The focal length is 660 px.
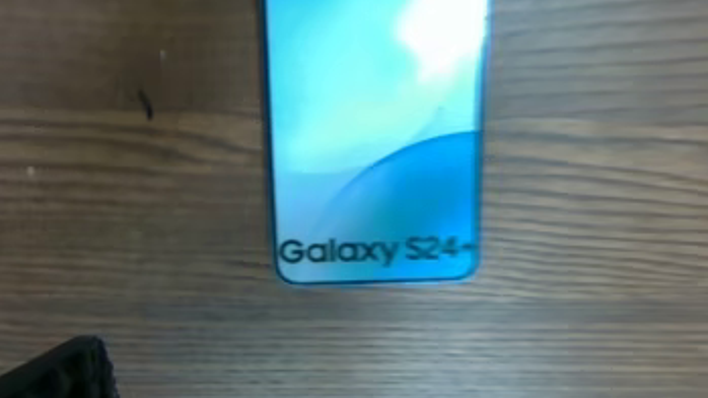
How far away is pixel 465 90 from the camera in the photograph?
0.23 meters

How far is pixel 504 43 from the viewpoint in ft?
0.77

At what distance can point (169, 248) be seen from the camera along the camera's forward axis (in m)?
0.26

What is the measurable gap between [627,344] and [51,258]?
0.23m

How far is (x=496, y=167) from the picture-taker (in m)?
0.25

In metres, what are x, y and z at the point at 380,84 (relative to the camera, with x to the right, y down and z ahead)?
(0.010, -0.040, 0.230)

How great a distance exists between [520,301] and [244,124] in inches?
5.03

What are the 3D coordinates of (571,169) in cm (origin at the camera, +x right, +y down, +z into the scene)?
(8.4, -1.1, 24.7)

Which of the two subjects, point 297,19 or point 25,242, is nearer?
point 297,19

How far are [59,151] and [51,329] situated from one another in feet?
0.23

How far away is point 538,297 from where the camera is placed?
26.3cm

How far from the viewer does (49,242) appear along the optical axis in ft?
0.85

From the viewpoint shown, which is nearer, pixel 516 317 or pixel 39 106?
pixel 39 106

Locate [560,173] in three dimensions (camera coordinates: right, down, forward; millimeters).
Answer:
(80, -10, 247)

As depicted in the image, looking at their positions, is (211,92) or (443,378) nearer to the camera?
(211,92)

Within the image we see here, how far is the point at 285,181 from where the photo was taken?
24.2cm

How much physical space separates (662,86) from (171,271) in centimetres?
19.9

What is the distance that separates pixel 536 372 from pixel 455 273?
0.206 feet

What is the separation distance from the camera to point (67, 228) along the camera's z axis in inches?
10.16

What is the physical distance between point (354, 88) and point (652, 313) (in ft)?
0.51

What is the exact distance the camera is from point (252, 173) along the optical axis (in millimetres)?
250
